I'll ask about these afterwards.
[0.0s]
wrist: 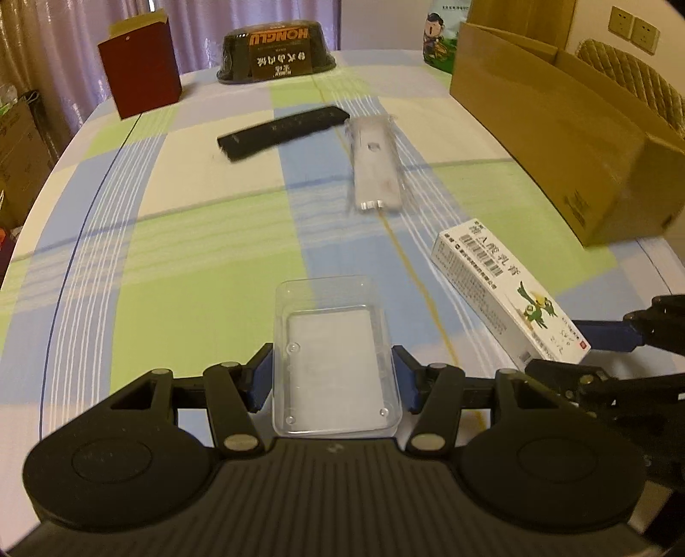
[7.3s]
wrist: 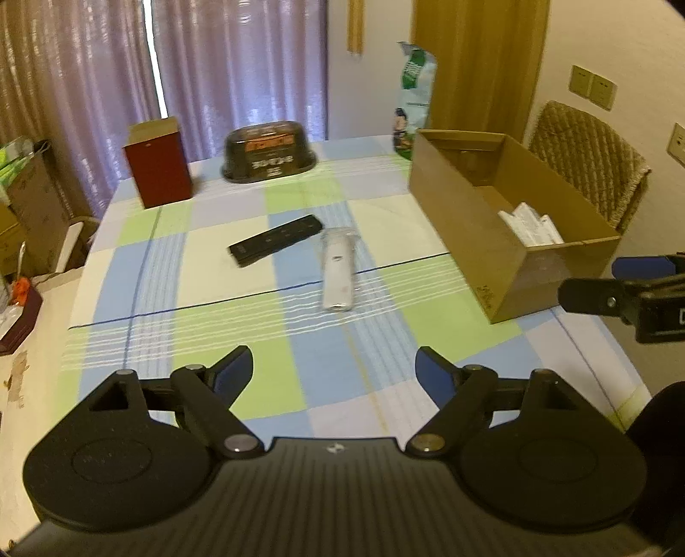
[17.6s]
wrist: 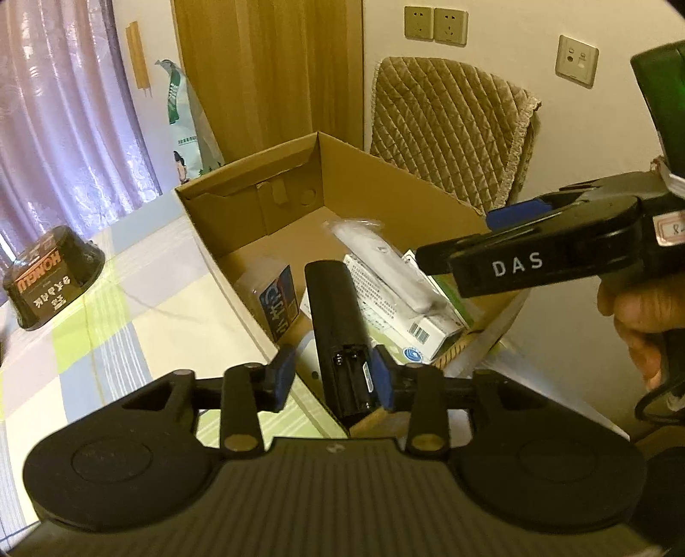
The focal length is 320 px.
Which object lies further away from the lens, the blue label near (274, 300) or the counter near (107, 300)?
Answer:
counter
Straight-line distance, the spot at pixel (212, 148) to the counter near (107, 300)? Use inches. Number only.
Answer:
11.2
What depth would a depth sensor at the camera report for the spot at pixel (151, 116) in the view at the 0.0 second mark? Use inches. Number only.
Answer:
15.3
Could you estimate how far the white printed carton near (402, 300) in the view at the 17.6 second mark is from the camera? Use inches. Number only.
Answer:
10.3
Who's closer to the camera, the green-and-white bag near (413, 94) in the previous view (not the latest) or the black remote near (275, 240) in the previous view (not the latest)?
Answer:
black remote
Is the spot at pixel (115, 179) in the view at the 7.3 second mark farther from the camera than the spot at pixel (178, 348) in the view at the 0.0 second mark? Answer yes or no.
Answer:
yes
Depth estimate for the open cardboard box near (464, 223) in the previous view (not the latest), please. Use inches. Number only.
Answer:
16.4
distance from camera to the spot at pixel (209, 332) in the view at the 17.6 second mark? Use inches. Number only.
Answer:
13.9
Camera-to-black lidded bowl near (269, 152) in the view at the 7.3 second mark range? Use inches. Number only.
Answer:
23.7
